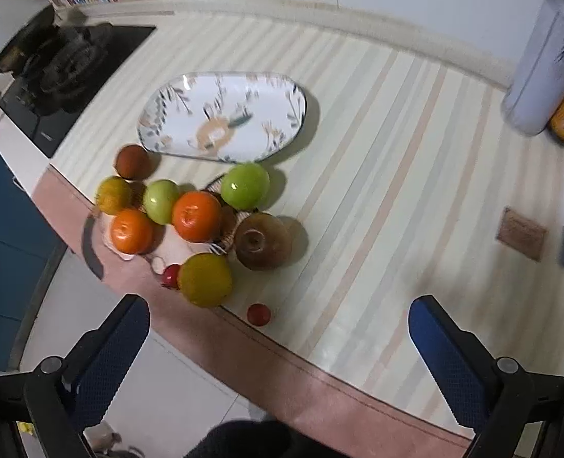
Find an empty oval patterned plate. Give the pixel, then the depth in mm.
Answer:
(228, 118), 445 mm

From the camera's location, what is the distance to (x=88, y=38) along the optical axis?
621 millimetres

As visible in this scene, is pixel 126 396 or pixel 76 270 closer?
pixel 126 396

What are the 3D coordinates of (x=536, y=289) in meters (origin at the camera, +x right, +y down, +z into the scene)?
(0.310, 0.080, 0.288)

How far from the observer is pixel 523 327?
0.918ft

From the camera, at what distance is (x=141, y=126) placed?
45.6 centimetres

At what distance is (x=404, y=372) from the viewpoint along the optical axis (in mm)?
301

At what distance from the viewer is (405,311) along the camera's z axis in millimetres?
323

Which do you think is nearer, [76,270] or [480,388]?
[480,388]

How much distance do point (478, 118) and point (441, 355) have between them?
1.358 ft

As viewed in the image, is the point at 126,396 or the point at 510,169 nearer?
the point at 510,169

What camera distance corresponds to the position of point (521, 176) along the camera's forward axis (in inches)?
13.11

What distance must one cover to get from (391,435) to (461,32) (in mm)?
541

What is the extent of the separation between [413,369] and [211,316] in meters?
0.242

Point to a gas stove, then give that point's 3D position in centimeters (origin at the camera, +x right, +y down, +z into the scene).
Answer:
(70, 73), at (-53.8, -38.4, 59.7)

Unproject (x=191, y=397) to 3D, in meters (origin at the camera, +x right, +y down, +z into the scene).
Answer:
(-0.348, 0.662, 1.073)

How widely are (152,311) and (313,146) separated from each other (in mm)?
305

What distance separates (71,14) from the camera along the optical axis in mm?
799

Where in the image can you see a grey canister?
(546, 64)

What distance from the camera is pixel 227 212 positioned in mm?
404
